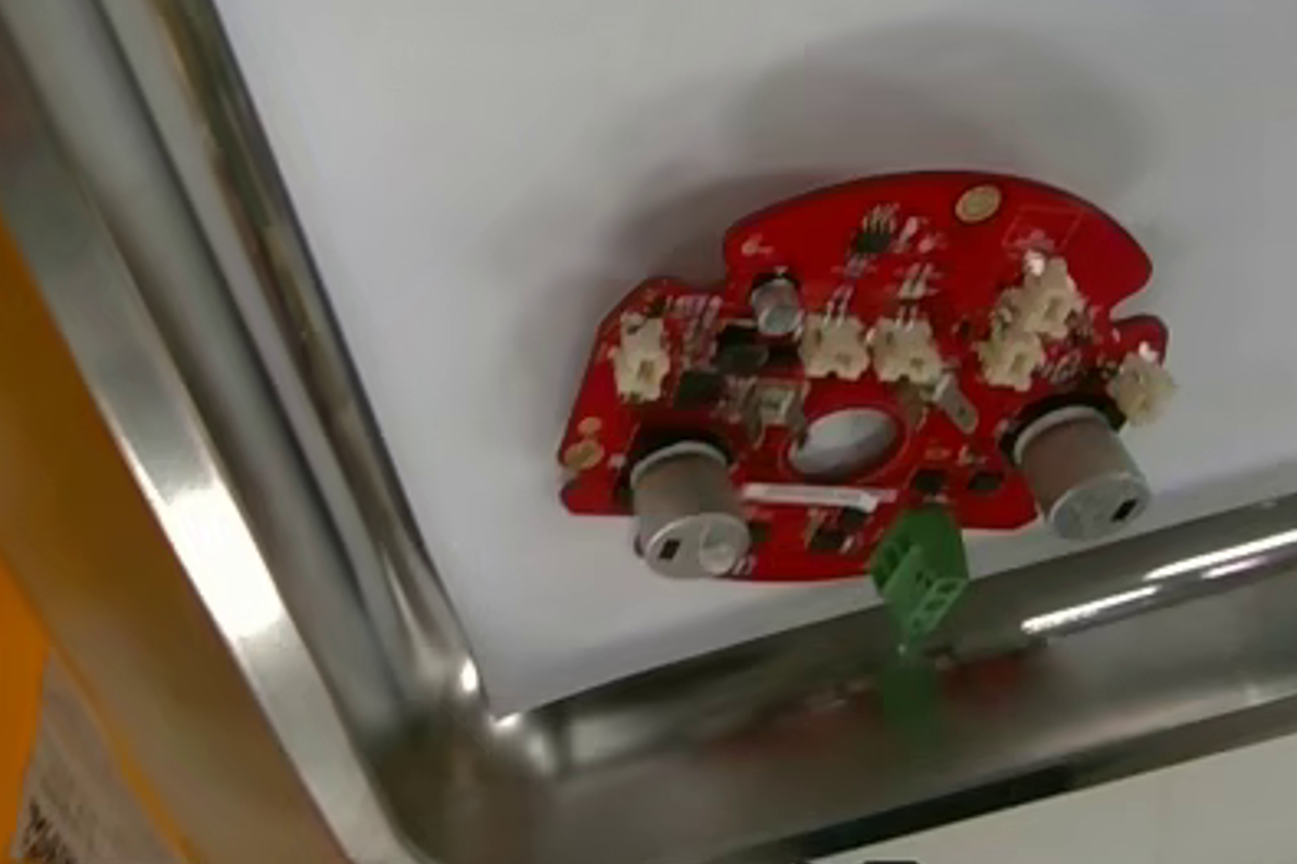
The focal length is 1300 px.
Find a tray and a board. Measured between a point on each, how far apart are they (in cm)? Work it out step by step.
Tray: pixel (113, 303), depth ≈ 15.2 cm
Board: pixel (871, 386), depth ≈ 19.6 cm
Difference in the image plane ≈ 10.2 cm
Depth difference = 19.6 - 15.2 = 4.4 cm
Straight-line distance = √(difference in the image plane² + depth difference²) = √(10.2² + 4.4²) = 11.1 cm
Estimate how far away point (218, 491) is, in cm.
16.8
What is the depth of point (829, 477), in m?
0.213
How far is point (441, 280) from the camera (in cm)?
18.9
